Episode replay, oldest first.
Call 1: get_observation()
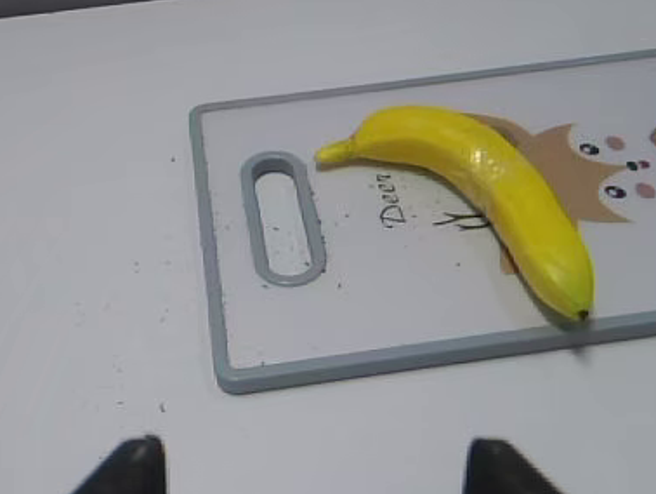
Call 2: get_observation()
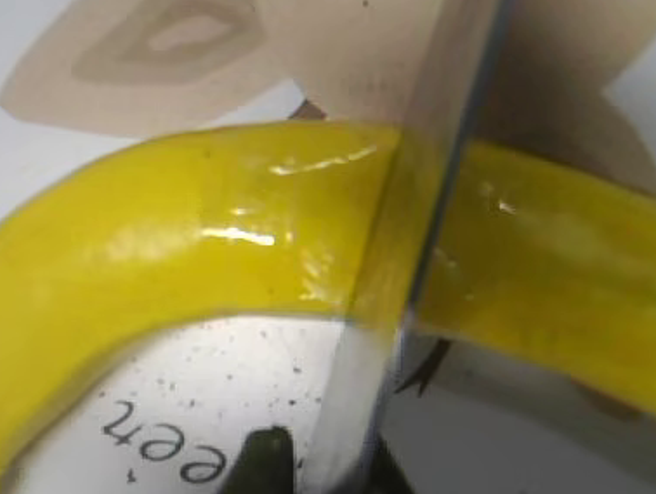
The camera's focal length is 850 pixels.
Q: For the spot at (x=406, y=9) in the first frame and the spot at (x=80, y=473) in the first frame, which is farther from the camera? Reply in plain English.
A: That's the spot at (x=406, y=9) in the first frame.
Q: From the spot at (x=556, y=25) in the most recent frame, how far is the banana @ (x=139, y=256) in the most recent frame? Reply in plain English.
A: That's roughly 92 millimeters.
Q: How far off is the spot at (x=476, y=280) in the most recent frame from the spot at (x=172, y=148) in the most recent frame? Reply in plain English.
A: Around 56 millimeters, point to point.
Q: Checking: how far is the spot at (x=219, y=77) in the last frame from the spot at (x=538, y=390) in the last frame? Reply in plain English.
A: Estimated: 90 millimeters.
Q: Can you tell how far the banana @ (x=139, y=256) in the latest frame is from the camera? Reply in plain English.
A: It's about 144 millimeters away.
